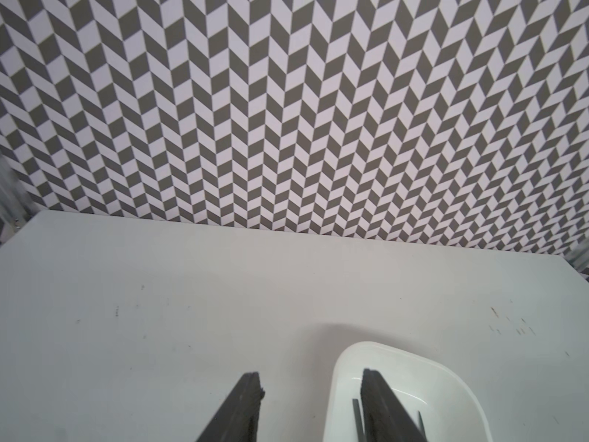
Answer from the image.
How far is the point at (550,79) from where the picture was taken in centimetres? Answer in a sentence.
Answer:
It's about 36.3 cm away.
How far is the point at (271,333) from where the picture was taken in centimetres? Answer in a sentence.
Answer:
It's about 34.7 cm away.
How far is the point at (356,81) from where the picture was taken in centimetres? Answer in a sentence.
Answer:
It's about 35.8 cm away.
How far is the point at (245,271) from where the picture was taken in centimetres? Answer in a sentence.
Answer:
It's about 42.4 cm away.
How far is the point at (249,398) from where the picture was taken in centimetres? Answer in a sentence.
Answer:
It's about 7.5 cm away.
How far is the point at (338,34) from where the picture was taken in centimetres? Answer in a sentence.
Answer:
It's about 32.3 cm away.
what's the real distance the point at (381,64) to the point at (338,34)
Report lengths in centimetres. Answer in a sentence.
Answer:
My estimate is 7.0 cm.
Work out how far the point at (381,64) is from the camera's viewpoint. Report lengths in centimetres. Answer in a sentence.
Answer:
The point at (381,64) sits about 34.6 cm away.
